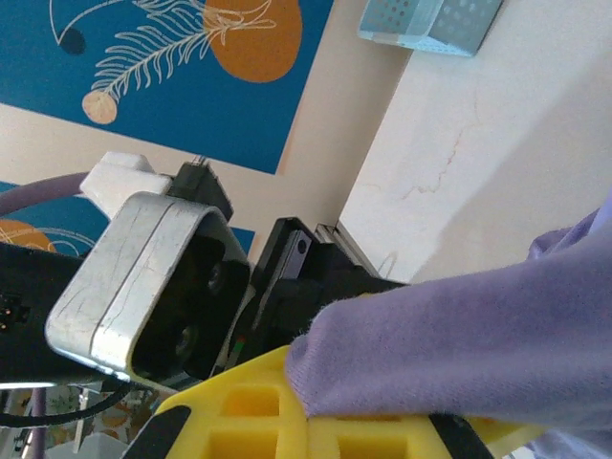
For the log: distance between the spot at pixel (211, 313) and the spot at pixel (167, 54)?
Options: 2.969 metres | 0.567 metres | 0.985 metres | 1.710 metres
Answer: 0.567 metres
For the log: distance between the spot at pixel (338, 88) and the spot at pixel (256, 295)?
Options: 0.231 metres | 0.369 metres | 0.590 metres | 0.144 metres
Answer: 0.590 metres
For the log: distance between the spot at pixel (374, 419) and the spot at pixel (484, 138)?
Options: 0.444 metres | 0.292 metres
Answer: 0.444 metres
